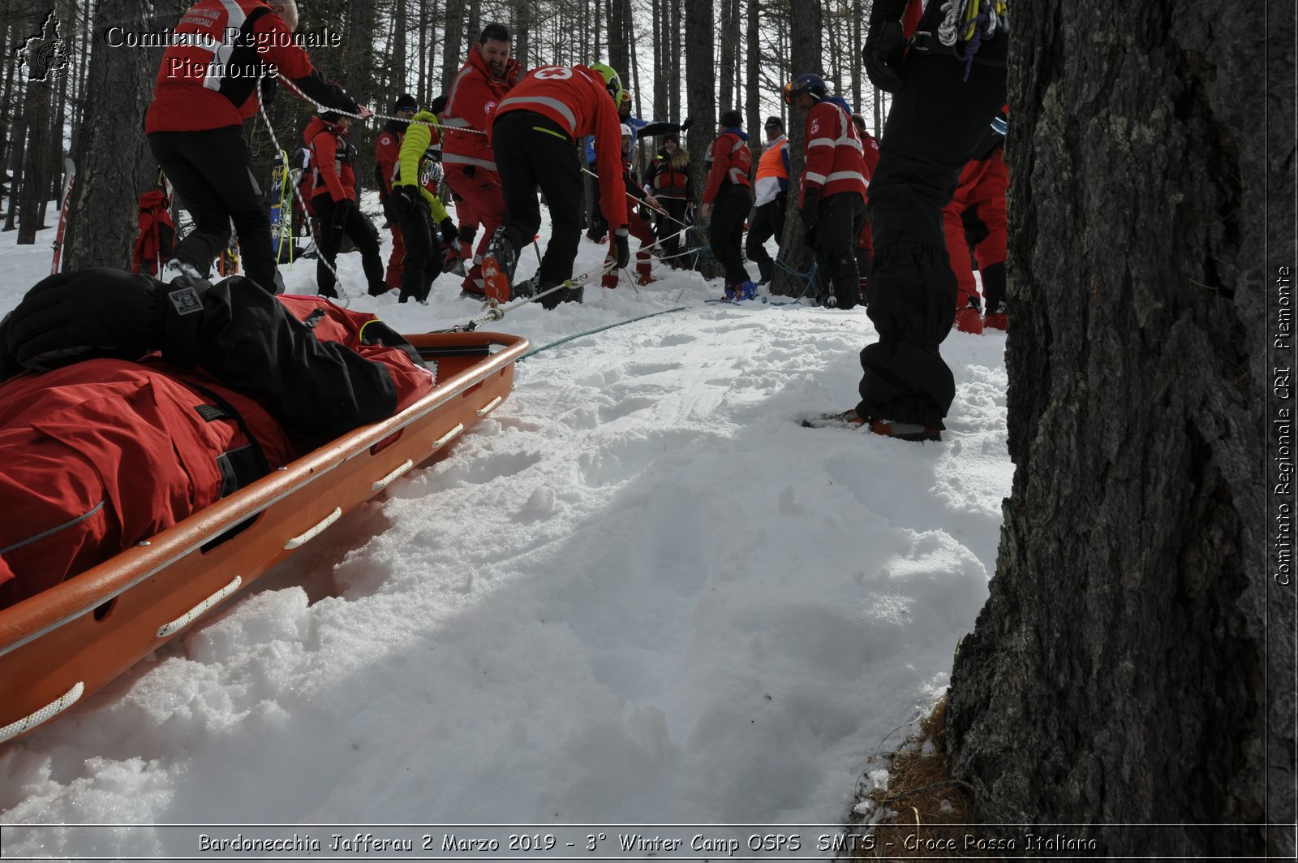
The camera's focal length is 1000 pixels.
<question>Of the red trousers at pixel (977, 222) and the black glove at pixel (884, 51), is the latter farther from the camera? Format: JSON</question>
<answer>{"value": false}</answer>
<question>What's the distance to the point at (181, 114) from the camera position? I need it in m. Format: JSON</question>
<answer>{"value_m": 4.22}</answer>
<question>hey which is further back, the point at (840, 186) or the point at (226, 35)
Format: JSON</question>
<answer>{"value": "point at (840, 186)"}</answer>
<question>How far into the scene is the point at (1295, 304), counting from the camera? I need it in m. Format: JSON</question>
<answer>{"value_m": 1.64}</answer>
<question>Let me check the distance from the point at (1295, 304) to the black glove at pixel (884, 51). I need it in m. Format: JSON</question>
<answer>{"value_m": 1.60}</answer>
